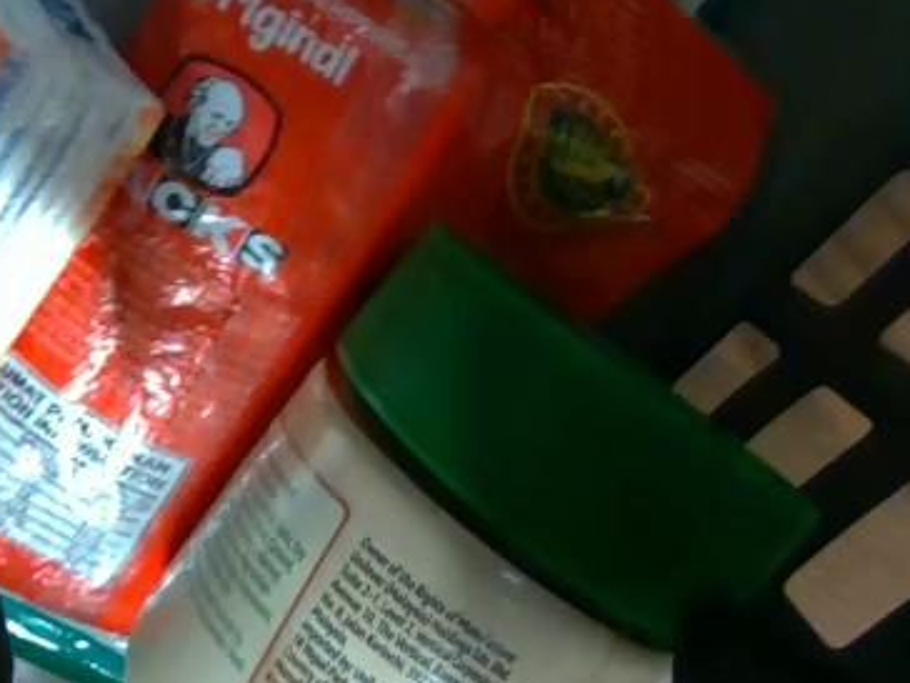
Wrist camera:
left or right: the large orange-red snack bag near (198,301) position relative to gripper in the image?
left

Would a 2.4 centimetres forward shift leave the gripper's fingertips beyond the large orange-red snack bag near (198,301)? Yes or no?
No

